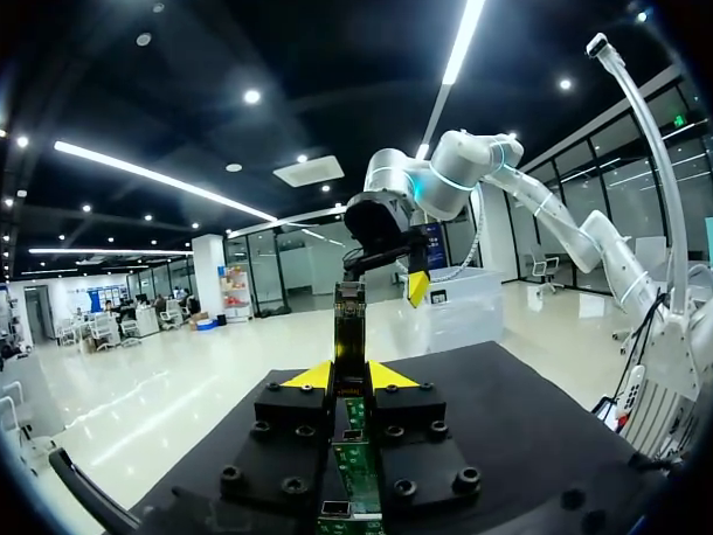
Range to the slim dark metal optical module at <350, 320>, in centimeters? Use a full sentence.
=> The distance between the lens and the slim dark metal optical module at <350, 320> is 11.5 centimeters.
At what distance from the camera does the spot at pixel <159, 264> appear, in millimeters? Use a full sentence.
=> The spot at pixel <159, 264> has a depth from the camera of 5379 millimeters.
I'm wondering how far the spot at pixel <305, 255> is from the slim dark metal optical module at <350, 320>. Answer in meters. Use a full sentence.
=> Between the slim dark metal optical module at <350, 320> and the spot at pixel <305, 255>, the distance is 5.620 meters.
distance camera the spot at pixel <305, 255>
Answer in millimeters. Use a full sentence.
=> The camera is separated from the spot at pixel <305, 255> by 5603 millimeters.
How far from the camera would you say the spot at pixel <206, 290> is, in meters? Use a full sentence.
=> From the viewpoint of this photo, the spot at pixel <206, 290> is 5.426 meters away.
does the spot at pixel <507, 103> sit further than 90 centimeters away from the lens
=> yes
